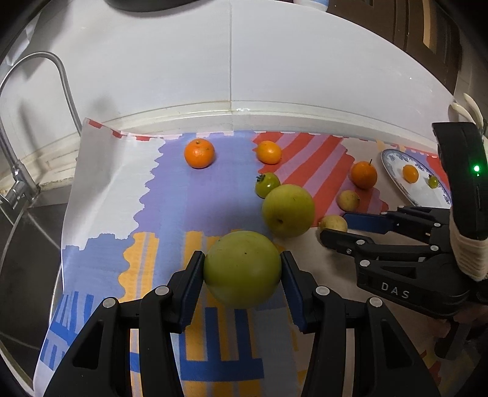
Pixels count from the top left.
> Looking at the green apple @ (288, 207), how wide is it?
~5cm
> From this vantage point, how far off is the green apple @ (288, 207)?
~15cm
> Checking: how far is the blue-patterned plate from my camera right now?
~28cm
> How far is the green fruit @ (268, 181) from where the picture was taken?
~20cm
